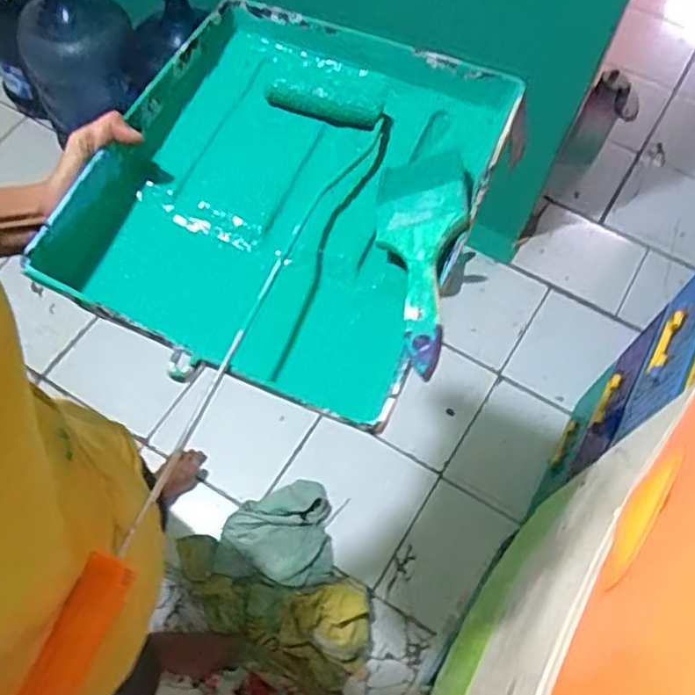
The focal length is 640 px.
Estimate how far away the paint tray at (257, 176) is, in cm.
54.1
